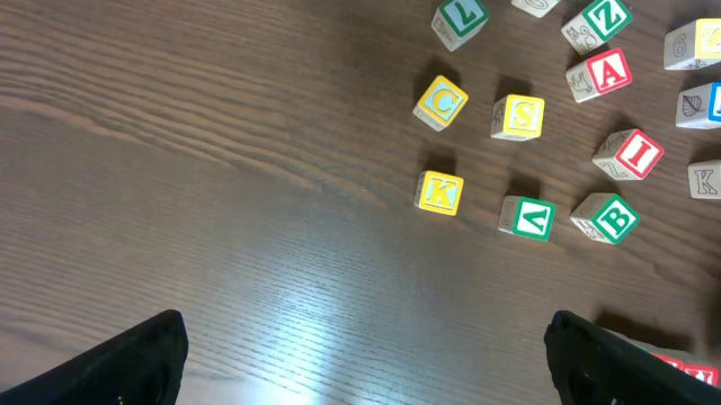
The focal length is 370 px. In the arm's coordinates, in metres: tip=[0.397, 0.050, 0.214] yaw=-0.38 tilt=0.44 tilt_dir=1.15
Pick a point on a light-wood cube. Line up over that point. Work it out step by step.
Light-wood cube: at (604, 217)
Where the gripper would land: (356, 237)
Offset right in the image ≈ 0.195 m
Offset up in the image ≈ 0.021 m
Image right, in the arm's axes = (cos(yaw), sin(yaw)) = (cos(-0.38), sin(-0.38)) = (0.929, -0.371)
Image up, in the arm's axes = (-sin(yaw), cos(yaw)) = (0.371, 0.929)
Move = offset right × image right + offset up × image up = 0.195 × (0.929, -0.371) + 0.021 × (0.371, 0.929) = (0.189, -0.053) m
Target = tip + move = (0.397, 0.050) + (0.189, -0.053) = (0.586, -0.003) m
Length of the move = √(0.189² + (-0.053)²) = 0.196 m
Lined up to begin with (within 0.02 m)? 0.196 ≥ 0.02, so no
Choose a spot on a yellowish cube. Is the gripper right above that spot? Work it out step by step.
Yellowish cube: at (439, 190)
Where the gripper would land: (356, 237)
Offset right in the image ≈ 0.064 m
Offset up in the image ≈ 0.041 m
Image right, in the arm's axes = (cos(yaw), sin(yaw)) = (cos(-0.38), sin(-0.38)) = (0.929, -0.371)
Image up, in the arm's axes = (-sin(yaw), cos(yaw)) = (0.371, 0.929)
Move = offset right × image right + offset up × image up = 0.064 × (0.929, -0.371) + 0.041 × (0.371, 0.929) = (0.075, 0.014) m
Target = tip + move = (0.397, 0.050) + (0.075, 0.014) = (0.472, 0.064) m
Length of the move = √(0.075² + 0.014²) = 0.076 m
Lined up (within 0.02 m)? 0.076 ≥ 0.02, so no
